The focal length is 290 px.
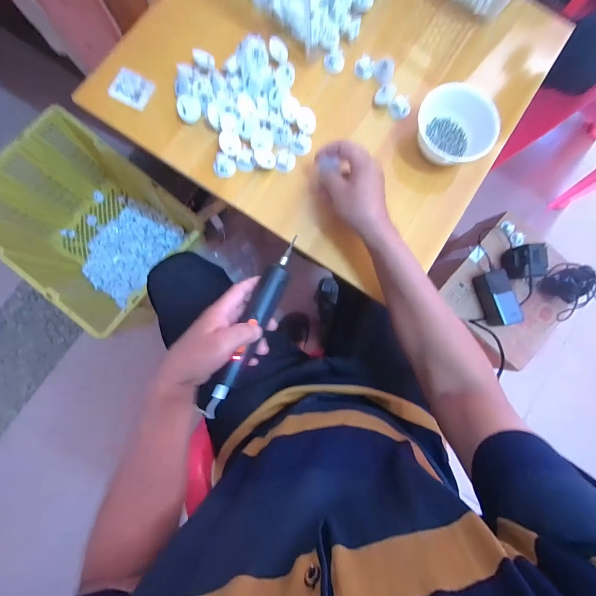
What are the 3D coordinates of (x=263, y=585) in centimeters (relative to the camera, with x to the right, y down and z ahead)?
(-2.4, 20.0, 19.9)

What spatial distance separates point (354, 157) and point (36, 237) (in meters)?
0.93

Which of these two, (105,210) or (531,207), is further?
(531,207)

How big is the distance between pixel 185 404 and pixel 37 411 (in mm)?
831

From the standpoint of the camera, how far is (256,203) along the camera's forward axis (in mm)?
429

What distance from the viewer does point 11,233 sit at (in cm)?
75.8

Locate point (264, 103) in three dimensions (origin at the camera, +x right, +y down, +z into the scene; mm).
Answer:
(-50, -295, 434)

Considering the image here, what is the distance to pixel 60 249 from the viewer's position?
87.1cm

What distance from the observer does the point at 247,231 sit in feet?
2.71

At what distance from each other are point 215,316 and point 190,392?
0.311ft

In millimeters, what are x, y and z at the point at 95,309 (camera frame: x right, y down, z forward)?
(-682, 37, 965)

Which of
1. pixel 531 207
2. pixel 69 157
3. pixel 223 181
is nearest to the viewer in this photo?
pixel 223 181

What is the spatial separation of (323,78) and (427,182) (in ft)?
0.77

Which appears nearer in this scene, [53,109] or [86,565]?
[86,565]

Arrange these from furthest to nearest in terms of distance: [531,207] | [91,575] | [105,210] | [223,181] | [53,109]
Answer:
[531,207] → [105,210] → [53,109] → [223,181] → [91,575]

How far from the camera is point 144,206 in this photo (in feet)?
2.92

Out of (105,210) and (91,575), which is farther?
(105,210)

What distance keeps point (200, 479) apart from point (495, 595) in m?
0.35

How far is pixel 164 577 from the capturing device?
223 mm

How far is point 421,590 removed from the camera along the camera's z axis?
0.17 m

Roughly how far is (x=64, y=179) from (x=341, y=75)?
0.81 meters

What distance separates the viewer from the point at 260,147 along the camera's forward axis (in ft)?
1.40

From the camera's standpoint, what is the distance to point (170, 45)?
45.3cm
